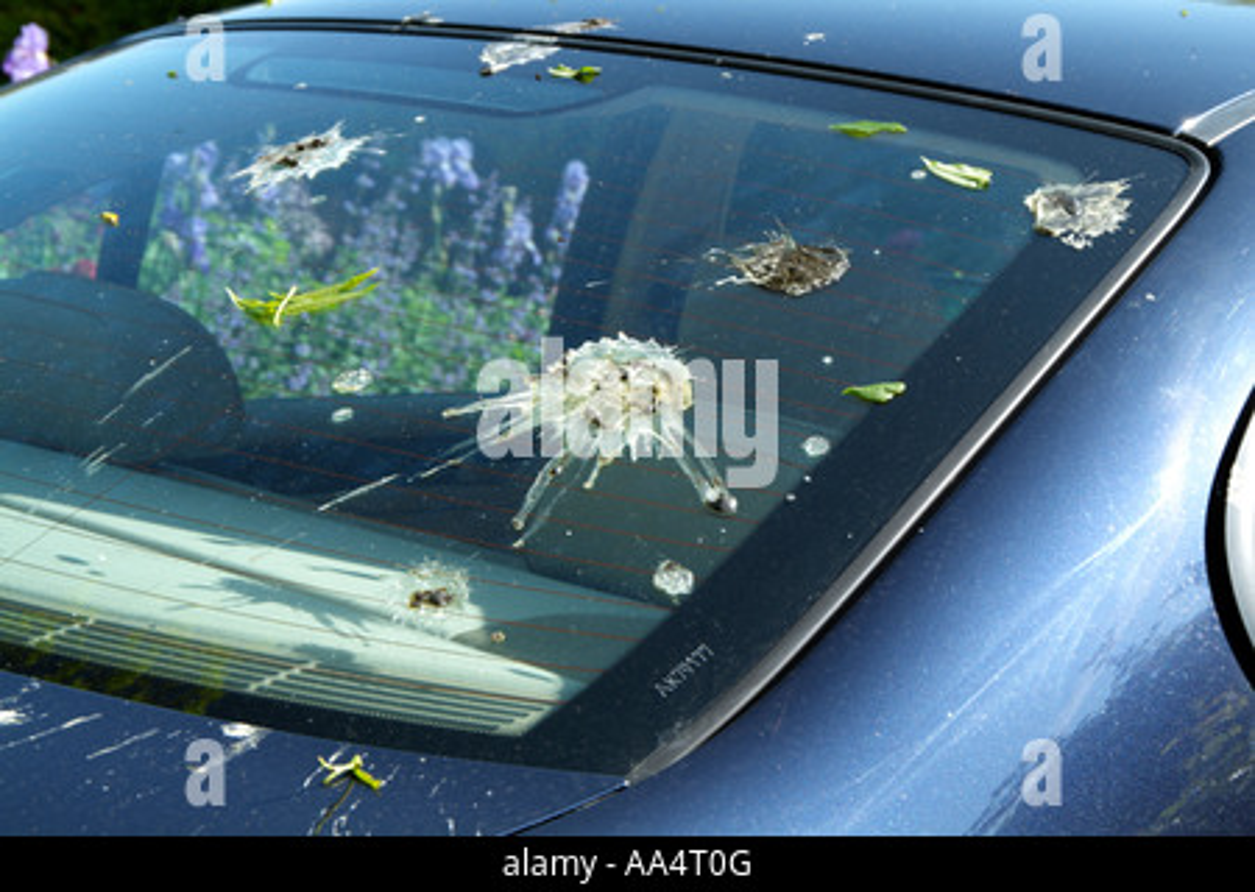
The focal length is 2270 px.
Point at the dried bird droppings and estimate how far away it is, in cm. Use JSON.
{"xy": [601, 419], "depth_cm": 137.8}
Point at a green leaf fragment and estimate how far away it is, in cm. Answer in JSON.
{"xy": [302, 299], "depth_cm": 150.1}
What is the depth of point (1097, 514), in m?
1.27
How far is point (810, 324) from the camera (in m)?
1.39
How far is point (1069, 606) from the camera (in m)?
1.25
